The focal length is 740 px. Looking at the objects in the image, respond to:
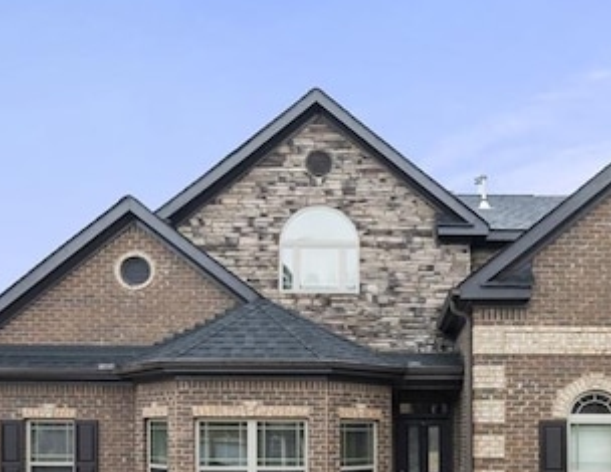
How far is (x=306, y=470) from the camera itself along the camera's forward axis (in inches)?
464

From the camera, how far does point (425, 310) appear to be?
1484 cm

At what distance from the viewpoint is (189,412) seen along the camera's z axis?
40.0 ft

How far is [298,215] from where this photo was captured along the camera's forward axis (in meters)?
15.6

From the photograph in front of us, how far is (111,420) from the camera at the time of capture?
45.8ft

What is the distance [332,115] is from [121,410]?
23.3 feet

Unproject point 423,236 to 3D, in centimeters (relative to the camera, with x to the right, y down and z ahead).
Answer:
(243, 0, 1518)

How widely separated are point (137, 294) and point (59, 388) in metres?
2.19

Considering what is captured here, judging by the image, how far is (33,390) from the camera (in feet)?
46.7

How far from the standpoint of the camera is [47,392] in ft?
46.5

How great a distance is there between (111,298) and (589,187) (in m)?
9.04

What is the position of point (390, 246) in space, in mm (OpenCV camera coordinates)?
(1767, 207, 15187)

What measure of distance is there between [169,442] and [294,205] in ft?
18.4

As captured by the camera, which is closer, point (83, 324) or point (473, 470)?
point (473, 470)

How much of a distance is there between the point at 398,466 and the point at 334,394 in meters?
2.90

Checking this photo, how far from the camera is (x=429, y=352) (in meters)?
14.6

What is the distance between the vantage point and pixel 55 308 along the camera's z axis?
15.0 metres

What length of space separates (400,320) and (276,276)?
270 centimetres

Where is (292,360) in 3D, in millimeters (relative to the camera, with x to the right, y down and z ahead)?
(-193, 1991, 11853)

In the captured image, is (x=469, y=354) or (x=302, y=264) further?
(x=302, y=264)

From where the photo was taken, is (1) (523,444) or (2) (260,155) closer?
(1) (523,444)
